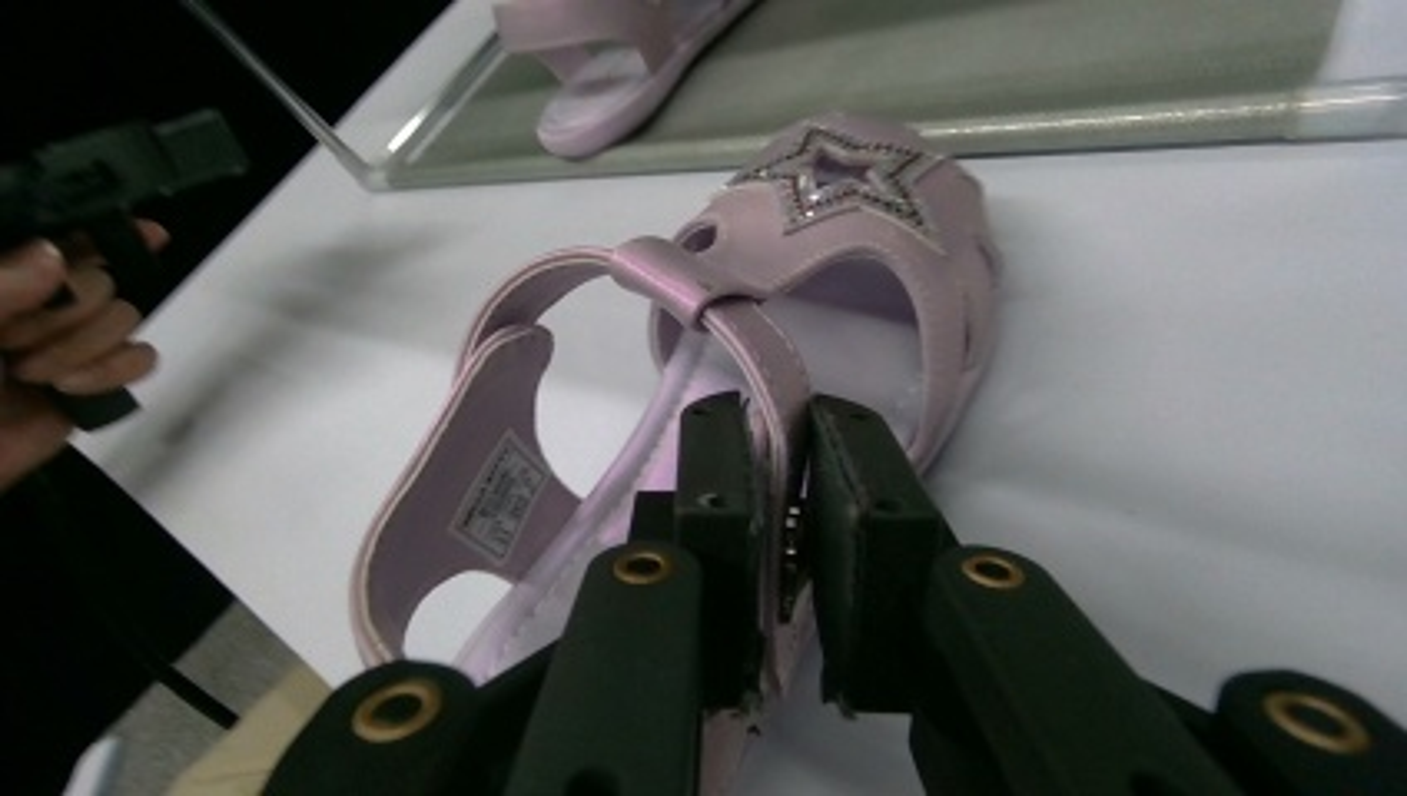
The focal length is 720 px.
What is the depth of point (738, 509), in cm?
7.6
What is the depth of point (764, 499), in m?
0.091
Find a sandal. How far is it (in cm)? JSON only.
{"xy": [834, 257], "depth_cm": 13.1}
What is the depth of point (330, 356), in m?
0.337
